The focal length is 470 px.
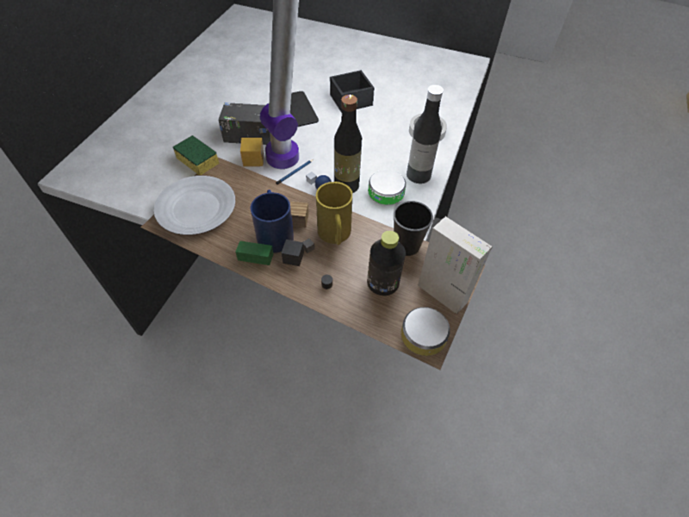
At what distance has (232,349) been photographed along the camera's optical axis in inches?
64.94

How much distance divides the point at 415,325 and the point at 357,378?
815 mm

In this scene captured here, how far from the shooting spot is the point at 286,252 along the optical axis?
3.042 feet

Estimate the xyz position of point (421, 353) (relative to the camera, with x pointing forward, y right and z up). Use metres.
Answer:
(0.831, 0.137, -0.169)

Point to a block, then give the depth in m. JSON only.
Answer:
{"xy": [254, 252], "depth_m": 0.933}

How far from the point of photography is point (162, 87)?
130.7 cm

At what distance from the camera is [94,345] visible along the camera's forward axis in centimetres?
164.8

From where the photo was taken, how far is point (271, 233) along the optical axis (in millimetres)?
919

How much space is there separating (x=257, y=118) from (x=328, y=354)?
866 mm

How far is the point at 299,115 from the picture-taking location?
1230 millimetres

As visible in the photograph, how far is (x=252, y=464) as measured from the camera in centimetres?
142.7

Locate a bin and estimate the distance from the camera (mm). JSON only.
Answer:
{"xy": [351, 84], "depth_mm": 1297}

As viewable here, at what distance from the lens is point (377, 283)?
88.4 cm

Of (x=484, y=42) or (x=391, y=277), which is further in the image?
(x=484, y=42)

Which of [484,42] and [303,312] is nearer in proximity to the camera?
[484,42]

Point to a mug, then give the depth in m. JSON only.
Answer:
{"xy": [334, 215], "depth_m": 0.916}

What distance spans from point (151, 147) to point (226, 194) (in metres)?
0.274

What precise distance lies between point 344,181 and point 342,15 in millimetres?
752

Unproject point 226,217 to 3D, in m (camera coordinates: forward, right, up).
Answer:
(1.003, -0.252, 0.088)

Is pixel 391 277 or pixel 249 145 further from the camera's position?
pixel 249 145
